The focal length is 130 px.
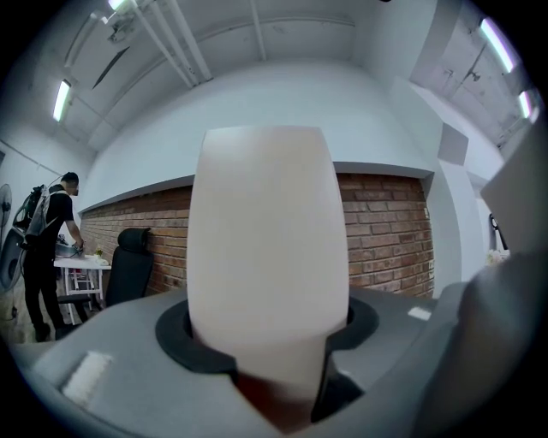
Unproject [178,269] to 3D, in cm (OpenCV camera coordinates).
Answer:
(-53.8, 29.8, 61.1)

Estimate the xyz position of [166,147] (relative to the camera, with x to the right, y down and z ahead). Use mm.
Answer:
(-758, -496, 698)

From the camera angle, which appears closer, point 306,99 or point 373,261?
point 373,261

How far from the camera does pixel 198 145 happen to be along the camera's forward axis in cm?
63.5

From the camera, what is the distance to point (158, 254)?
2.132ft

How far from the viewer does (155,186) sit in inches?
25.55

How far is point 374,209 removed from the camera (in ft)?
1.823

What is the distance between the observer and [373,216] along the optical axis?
548mm

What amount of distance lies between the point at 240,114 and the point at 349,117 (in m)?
0.643

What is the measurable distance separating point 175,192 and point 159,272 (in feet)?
1.760

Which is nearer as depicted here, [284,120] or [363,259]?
[363,259]

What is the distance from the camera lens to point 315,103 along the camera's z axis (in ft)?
1.983

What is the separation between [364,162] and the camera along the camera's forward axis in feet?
1.580

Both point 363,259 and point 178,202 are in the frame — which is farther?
point 178,202

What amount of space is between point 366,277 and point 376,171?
0.518 m

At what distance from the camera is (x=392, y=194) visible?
560 millimetres

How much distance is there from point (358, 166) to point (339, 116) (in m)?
0.325

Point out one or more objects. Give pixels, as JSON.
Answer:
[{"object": "file holder", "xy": [267, 249]}]
